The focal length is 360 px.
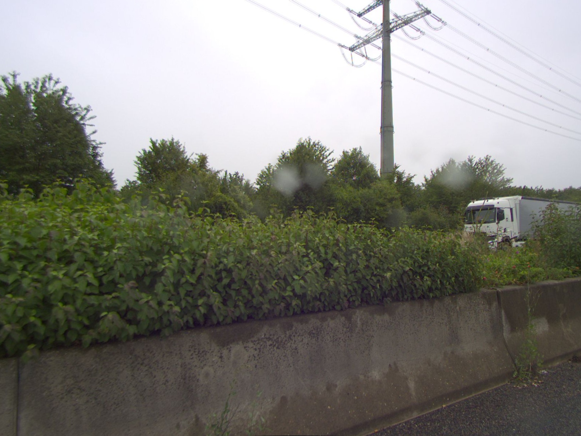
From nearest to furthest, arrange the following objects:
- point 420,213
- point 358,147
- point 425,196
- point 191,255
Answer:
point 191,255, point 420,213, point 358,147, point 425,196

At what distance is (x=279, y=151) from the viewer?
36.8m

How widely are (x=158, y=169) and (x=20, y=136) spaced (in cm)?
951

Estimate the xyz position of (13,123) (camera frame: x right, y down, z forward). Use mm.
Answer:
(-17403, -5693, 22832)

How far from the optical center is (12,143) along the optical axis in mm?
22575

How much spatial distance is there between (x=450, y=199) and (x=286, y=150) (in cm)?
2254

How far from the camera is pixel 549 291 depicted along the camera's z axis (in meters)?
4.23

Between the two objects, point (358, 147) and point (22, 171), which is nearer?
point (22, 171)

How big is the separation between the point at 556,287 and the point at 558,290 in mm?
83

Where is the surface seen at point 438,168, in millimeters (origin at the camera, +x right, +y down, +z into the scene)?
(21567, -6957, 51642)

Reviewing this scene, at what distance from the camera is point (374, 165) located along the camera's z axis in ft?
138

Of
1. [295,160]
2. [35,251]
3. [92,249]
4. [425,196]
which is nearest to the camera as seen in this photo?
[35,251]

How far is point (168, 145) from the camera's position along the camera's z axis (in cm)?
3047

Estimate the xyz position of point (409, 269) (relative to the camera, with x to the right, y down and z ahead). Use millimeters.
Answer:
(1080, 444, 3212)

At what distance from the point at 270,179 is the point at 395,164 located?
59.0 feet

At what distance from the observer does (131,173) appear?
3137cm

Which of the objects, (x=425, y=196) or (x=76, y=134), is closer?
(x=76, y=134)

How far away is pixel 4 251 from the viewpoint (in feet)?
6.14

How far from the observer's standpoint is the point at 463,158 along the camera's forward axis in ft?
131

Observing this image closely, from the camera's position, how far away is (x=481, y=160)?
38.3 meters

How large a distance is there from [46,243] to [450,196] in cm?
4747

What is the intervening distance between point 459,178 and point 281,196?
2291cm

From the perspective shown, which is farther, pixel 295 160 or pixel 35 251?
pixel 295 160
